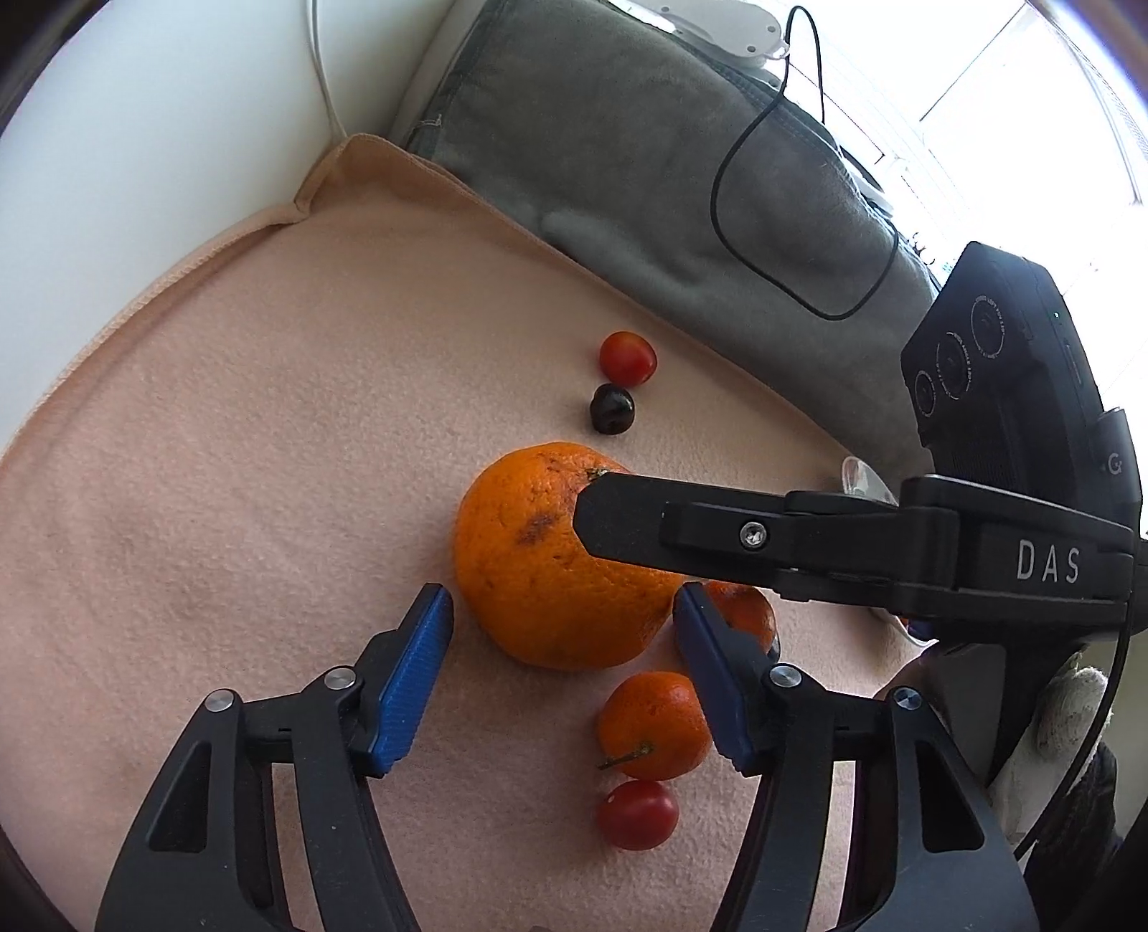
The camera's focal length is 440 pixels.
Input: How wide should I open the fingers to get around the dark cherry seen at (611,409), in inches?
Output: Around 0.9 in, I'd say.
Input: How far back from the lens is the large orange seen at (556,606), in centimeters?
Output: The camera is 10.6 cm from the large orange seen at (556,606).
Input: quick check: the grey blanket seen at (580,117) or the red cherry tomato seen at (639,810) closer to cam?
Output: Pretty sure it's the red cherry tomato.
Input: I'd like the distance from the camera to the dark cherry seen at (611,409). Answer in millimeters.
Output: 206 mm or so.
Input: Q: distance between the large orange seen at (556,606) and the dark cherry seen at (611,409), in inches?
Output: It comes to 4.8 in.
